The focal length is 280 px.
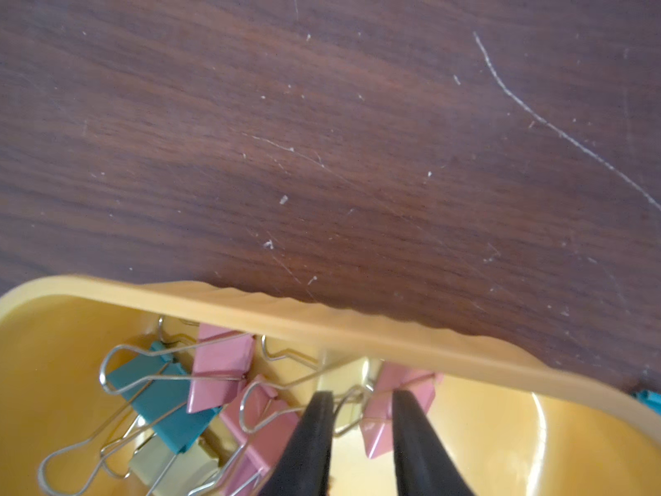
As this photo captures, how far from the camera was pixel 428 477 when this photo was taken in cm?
5.9

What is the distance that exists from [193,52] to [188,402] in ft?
0.57

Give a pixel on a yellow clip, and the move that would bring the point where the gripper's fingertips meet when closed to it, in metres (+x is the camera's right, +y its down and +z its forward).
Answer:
(349,377), offset (0.003, 0.012, 0.049)

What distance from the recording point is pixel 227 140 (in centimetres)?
15.8

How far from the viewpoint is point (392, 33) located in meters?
0.14

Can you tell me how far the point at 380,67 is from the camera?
5.57 inches

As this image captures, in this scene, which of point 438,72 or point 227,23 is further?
point 227,23

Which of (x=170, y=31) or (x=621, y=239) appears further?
(x=170, y=31)

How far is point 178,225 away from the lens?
6.48 inches

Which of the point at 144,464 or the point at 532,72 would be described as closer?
the point at 532,72

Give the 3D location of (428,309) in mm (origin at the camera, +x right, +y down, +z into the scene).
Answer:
(51, 29, 139)

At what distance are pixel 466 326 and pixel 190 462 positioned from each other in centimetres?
15.6

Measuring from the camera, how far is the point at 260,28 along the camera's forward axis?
153mm

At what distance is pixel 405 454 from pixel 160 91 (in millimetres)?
199

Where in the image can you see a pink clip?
(380, 416)

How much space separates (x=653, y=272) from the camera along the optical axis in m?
0.12

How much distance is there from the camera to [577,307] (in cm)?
12.5

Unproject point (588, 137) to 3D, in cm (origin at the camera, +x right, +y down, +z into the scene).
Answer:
(12.2, -4.9, 12.3)

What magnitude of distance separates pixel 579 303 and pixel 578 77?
0.10 metres
